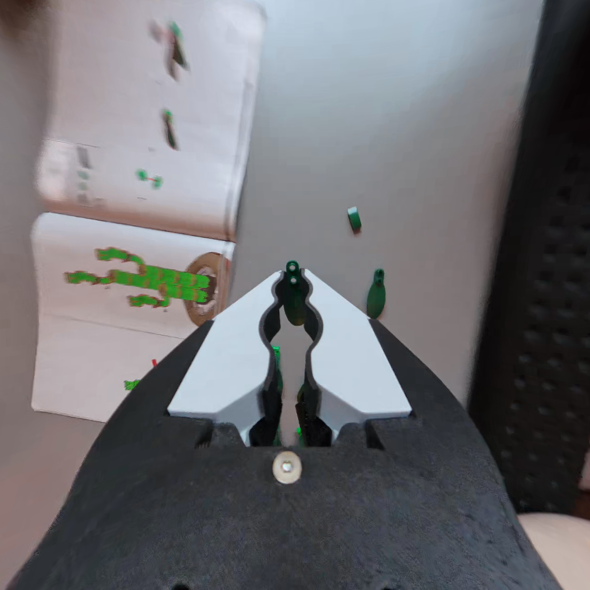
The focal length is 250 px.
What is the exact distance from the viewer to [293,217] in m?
0.22

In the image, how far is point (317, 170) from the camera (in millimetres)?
218

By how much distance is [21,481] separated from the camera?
0.26 meters

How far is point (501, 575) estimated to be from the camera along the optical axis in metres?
0.04

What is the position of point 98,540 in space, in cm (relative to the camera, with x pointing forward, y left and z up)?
(4.1, 3.3, -4.1)

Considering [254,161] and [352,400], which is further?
[254,161]

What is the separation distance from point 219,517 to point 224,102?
10.67 inches

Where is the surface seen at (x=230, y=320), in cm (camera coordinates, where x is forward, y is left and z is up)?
(9.5, 2.5, -1.0)

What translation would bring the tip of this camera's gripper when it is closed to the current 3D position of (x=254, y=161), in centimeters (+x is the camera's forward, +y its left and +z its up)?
(6.6, 3.5, 10.4)

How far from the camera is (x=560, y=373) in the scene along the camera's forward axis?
0.21 metres

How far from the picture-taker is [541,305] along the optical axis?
20.4cm

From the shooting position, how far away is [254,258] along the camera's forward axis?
229 mm

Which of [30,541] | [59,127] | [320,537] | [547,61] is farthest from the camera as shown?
[30,541]

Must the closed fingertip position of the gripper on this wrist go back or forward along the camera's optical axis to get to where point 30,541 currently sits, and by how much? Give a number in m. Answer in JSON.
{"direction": "forward", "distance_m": 0.108}

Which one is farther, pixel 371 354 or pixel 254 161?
pixel 254 161

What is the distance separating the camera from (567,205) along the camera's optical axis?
195 mm

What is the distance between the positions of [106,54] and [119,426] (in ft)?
1.00

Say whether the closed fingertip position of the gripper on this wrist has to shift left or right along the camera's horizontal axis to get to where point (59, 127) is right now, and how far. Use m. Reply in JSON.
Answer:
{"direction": "left", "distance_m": 0.207}

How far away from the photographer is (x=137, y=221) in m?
0.23

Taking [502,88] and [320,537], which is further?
[502,88]

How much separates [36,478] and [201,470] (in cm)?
35.6

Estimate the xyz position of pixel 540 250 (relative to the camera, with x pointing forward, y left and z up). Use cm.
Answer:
(20.0, -19.8, 3.6)

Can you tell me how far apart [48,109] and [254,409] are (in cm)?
32.1

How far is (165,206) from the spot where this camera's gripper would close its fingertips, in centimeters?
14.7

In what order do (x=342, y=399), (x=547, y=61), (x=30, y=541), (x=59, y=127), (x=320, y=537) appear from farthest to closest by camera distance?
(x=30, y=541), (x=59, y=127), (x=547, y=61), (x=342, y=399), (x=320, y=537)

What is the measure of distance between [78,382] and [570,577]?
42.2cm

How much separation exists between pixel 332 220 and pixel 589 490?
503 millimetres
